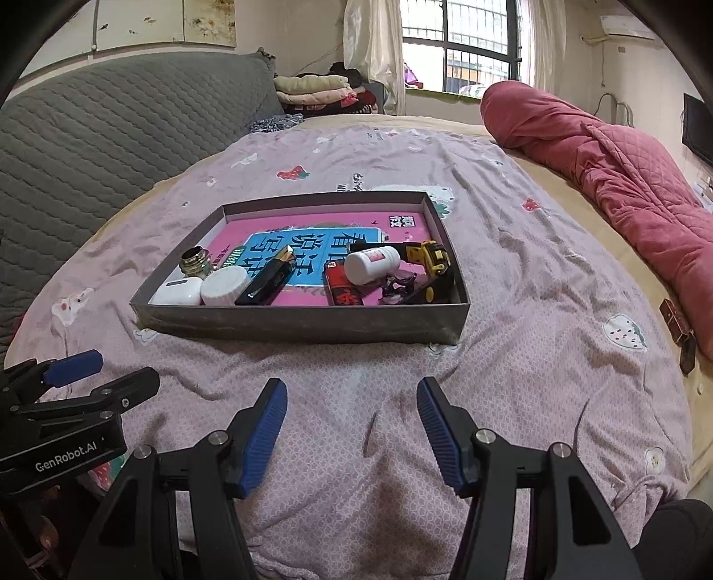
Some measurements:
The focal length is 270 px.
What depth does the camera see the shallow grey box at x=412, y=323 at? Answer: 18.4 cm
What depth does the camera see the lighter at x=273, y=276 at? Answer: 22.8 cm
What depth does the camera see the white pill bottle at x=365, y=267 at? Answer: 21.1 cm
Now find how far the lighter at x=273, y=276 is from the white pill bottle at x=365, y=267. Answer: 8.0 cm
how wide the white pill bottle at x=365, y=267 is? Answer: 2.6 cm
